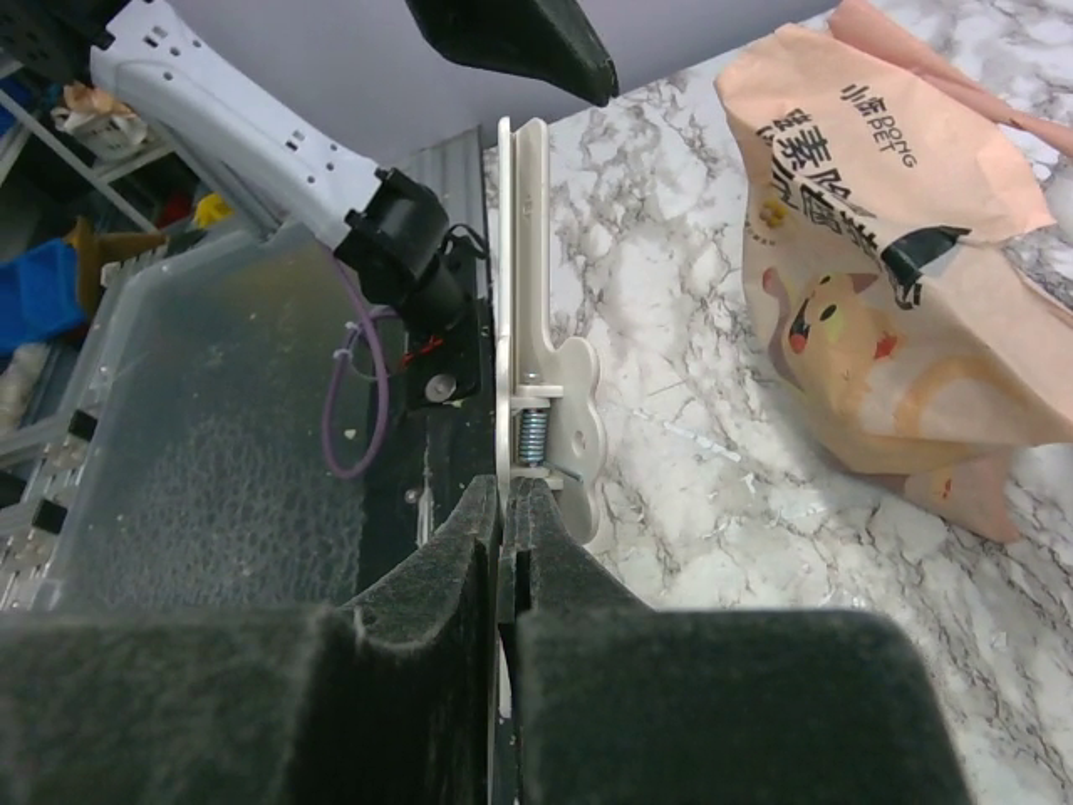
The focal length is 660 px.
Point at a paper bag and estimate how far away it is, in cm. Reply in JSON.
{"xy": [917, 351], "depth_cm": 30.6}
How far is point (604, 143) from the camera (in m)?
0.683
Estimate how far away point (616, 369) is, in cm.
52.7
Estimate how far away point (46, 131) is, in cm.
205.1
